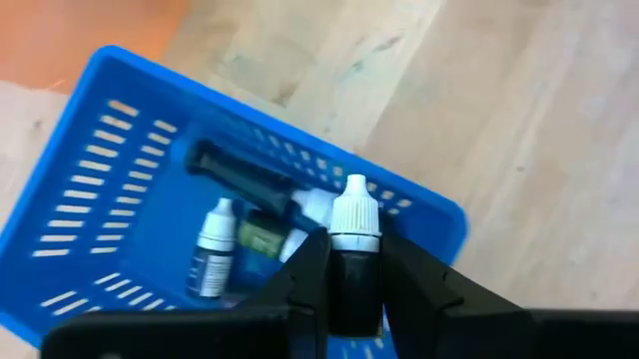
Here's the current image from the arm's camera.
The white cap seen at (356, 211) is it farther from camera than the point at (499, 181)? no
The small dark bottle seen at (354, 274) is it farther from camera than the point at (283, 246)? no
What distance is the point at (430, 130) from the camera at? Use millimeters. about 165mm
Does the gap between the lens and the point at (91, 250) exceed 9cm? yes
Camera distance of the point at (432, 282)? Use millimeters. about 68mm
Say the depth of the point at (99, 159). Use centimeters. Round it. about 14cm
